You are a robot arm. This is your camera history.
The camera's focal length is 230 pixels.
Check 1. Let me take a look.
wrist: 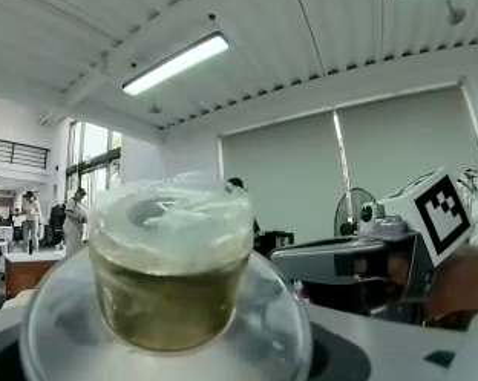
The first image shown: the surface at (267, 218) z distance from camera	3.6 m.
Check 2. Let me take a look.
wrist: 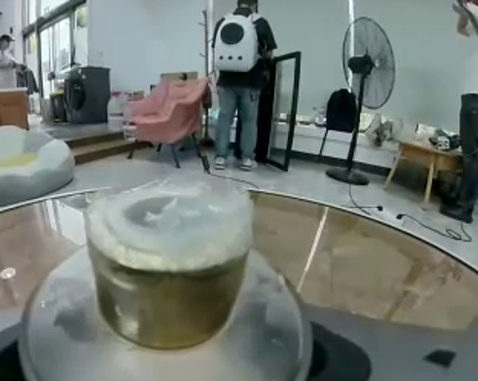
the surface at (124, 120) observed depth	2.8 m.
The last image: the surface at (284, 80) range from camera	2.2 m.
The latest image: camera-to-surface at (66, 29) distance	3.5 m.
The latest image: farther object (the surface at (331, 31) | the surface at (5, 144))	The surface at (331, 31).
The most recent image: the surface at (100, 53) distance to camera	3.2 m.
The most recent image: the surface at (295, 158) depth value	2.9 m.
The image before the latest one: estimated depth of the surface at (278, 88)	3.3 m.
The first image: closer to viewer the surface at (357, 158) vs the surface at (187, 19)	The surface at (187, 19).
